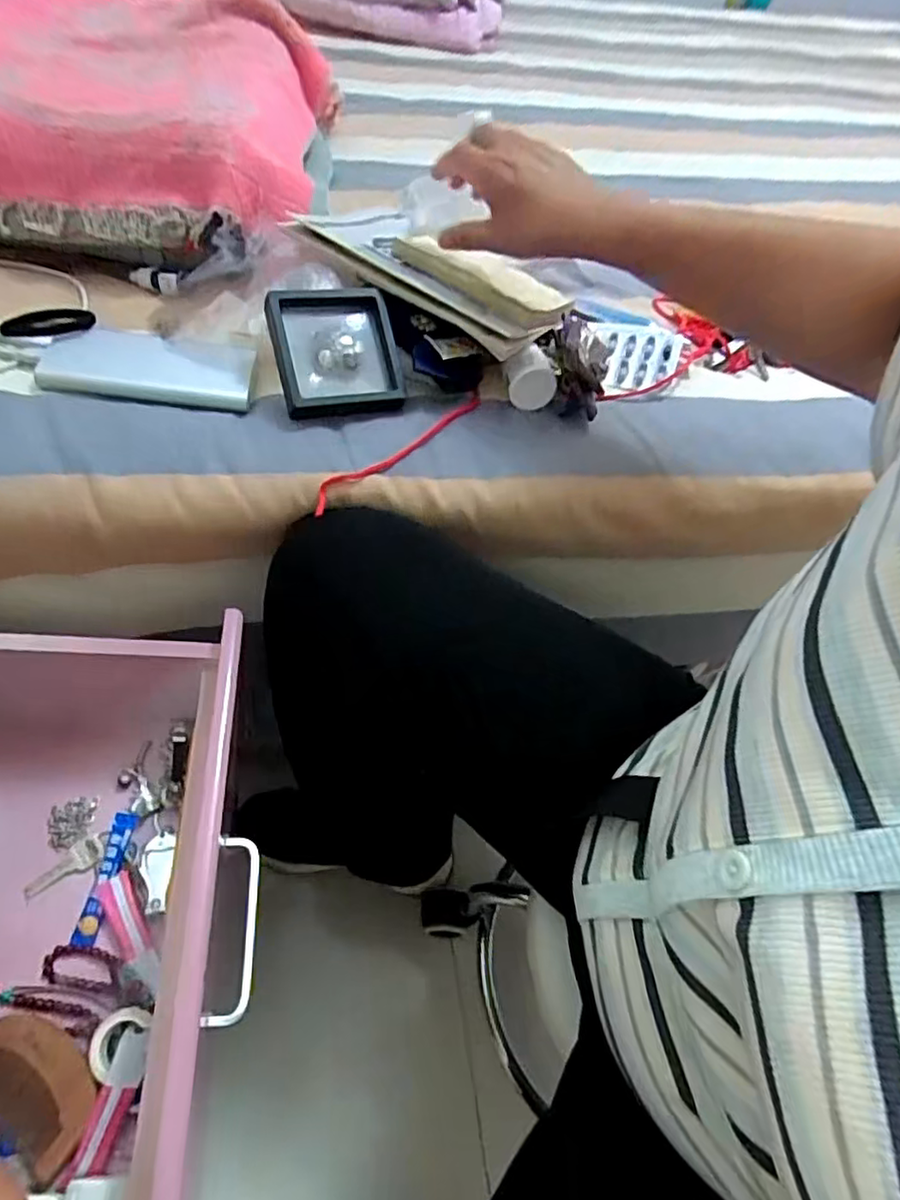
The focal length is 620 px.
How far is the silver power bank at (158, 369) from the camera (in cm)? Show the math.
Opposite edges: (40, 354), (252, 380)
True size ≈ 16.0 cm
Size in the image = √((252 − 40)² + (380 − 354)²) = 214 px
Depth = focal length × true size ÷ size in the image = 620 × 16.0 ÷ 214 = 46.4 cm
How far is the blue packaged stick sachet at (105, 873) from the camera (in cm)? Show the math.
Opposite edges: (130, 810), (79, 949)
True size ≈ 9.9 cm
Size in the image = √((130 − 79)² + (949 − 810)²) = 148 px
Depth = focal length × true size ÷ size in the image = 620 × 9.9 ÷ 148 = 41.5 cm
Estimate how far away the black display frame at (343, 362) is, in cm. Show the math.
Opposite edges: (273, 352), (397, 352)
True size ≈ 9.3 cm
Size in the image = 397 − 273 = 124 px
Depth = focal length × true size ÷ size in the image = 620 × 9.3 ÷ 124 = 46.5 cm
